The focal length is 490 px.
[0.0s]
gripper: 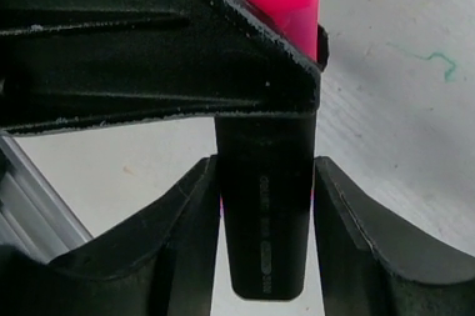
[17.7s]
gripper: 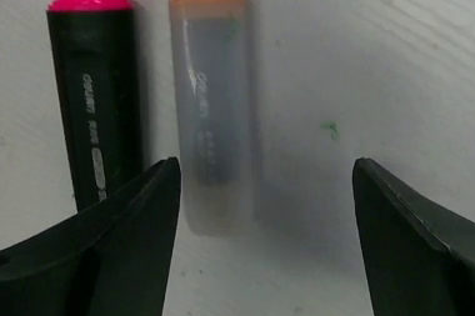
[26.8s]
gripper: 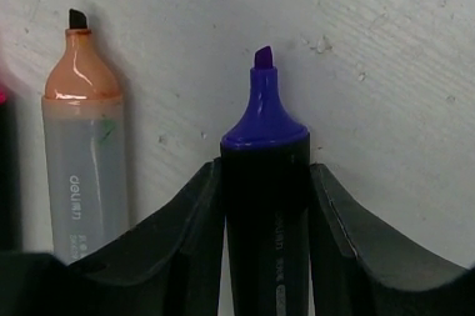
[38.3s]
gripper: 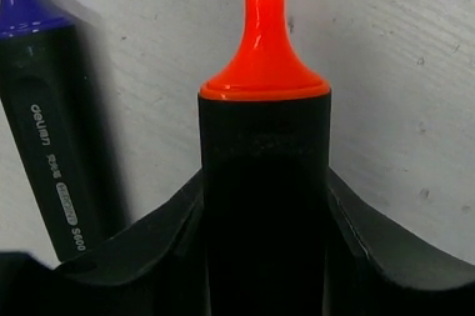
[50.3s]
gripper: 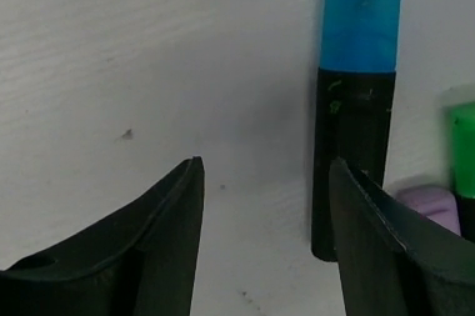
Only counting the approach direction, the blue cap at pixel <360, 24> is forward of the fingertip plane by 0.042 m.
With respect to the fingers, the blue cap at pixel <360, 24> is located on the right.
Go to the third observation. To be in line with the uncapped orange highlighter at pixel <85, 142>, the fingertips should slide 0.052 m to the left.
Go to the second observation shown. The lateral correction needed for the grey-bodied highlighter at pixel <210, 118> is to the left.
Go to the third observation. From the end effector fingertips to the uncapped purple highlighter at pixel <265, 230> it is 0.024 m.
